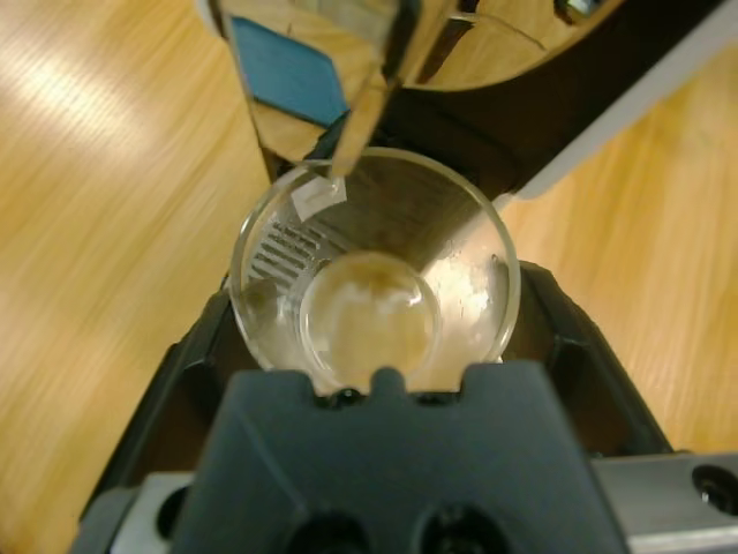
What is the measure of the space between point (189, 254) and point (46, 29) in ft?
0.584

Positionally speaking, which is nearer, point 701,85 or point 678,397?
point 678,397

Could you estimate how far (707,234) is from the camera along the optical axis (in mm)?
251

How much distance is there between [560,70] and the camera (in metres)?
0.062

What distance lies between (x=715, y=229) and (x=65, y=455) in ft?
1.427

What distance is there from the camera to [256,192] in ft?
0.660

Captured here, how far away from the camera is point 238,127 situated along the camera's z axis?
20.7 centimetres

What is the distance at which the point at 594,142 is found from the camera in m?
0.073

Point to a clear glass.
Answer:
(376, 278)

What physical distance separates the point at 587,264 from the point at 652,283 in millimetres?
50

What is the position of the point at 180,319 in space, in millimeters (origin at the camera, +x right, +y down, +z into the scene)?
(-103, 10, 180)

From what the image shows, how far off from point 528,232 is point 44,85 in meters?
0.309

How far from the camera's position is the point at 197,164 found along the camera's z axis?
199 millimetres

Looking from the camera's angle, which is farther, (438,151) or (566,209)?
(566,209)

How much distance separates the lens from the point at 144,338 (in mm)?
176

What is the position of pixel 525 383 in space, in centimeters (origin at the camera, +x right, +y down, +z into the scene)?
(2.3, 1.3, 5.4)

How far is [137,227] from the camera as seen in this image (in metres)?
0.186

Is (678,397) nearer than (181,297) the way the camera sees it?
No
